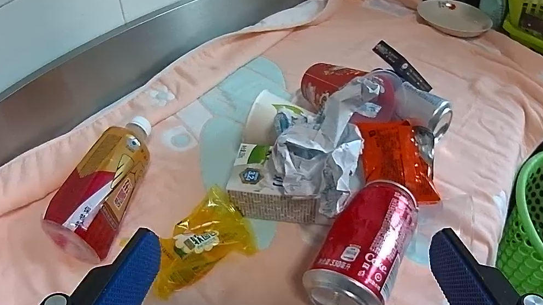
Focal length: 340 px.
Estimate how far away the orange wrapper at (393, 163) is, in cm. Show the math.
Actual size ≈ 6.1 cm
Endpoints: (365, 175), (419, 154)
Size in pixels = √((419 − 365)² + (175 − 154)²) = 58 px
Depth = focal length × actual size ÷ size in pixels = 340 × 6.1 ÷ 58 = 35.8 cm
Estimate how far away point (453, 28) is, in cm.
65.1
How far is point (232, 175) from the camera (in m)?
0.309
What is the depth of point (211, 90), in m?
0.498
